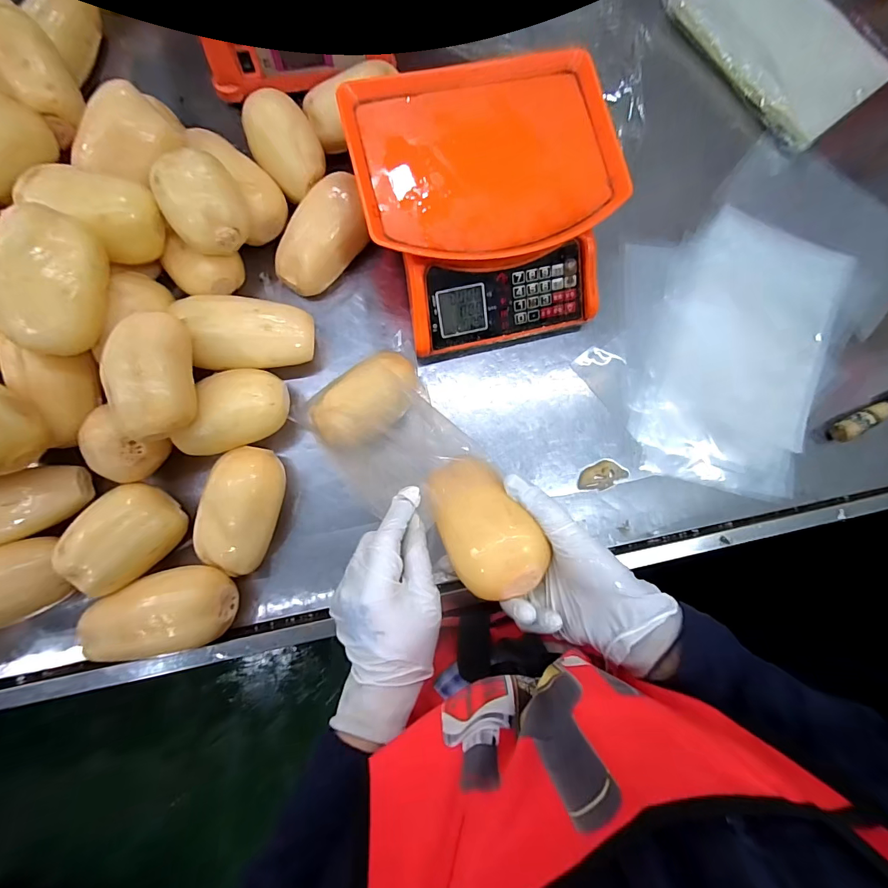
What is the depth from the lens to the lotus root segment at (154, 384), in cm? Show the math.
Edge pixels: (148, 311), (148, 440)
Real size parallel to the image plane ≈ 12.6 cm
Size in the image = 440 − 311 = 129 px
Focal length ≈ 410 px
Depth = focal length × real size / size in the image = 410 × 12.6 / 129 = 40.0 cm
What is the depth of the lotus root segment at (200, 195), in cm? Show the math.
Edge pixels: (174, 150), (233, 253)
Real size parallel to the image plane ≈ 13.1 cm
Size in the image = √((233 − 174)² + (253 − 150)²) = 119 px
Depth = focal length × real size / size in the image = 410 × 13.1 / 119 = 45.1 cm
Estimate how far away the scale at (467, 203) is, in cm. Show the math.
Edge pixels: (465, 62), (531, 339)
Real size parallel to the image plane ≈ 34.1 cm
Size in the image = √((531 − 465)² + (339 − 62)²) = 285 px
Depth = focal length × real size / size in the image = 410 × 34.1 / 285 = 49.1 cm
